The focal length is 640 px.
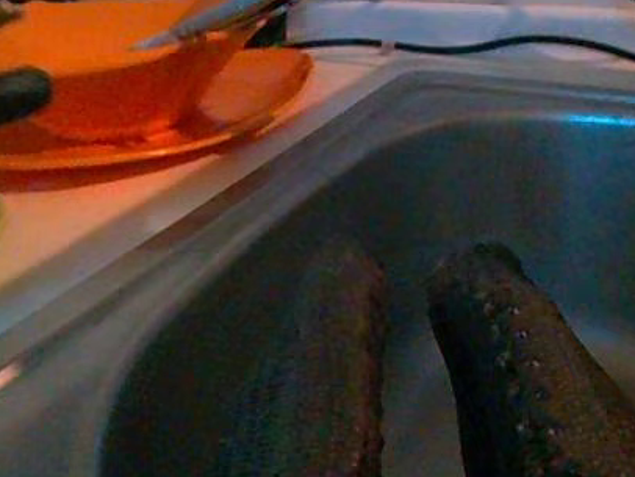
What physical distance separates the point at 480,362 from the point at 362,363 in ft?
0.048

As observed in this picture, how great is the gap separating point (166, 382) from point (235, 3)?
0.154 metres

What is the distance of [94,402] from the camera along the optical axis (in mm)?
181

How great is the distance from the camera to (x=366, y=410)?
6.3cm

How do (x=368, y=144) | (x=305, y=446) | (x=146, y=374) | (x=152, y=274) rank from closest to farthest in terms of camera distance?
1. (x=305, y=446)
2. (x=146, y=374)
3. (x=152, y=274)
4. (x=368, y=144)

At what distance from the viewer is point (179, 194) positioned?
29.1 centimetres

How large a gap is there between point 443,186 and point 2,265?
22.0cm

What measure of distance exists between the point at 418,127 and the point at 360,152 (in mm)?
46

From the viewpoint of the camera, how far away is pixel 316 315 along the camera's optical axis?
74mm

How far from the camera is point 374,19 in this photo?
47.1 cm

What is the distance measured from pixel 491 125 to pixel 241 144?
5.56 inches

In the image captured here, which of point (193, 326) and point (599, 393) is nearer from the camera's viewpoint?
point (599, 393)

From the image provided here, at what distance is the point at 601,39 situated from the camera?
389mm

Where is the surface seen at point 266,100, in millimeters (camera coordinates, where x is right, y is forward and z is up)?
(-29, 360, 79)

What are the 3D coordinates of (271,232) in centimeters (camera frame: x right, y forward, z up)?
(-1.9, 26.7, 0.3)

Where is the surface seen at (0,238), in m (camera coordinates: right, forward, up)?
(-0.128, 0.265, 0.000)

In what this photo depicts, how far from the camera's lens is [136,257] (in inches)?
9.57

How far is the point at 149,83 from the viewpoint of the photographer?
304 millimetres

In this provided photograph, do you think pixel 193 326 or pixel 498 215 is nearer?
pixel 193 326

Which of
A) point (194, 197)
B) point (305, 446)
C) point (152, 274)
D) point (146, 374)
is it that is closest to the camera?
point (305, 446)

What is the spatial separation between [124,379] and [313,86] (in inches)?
10.48

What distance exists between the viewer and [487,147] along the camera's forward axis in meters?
0.352

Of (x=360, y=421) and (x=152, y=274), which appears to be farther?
(x=152, y=274)
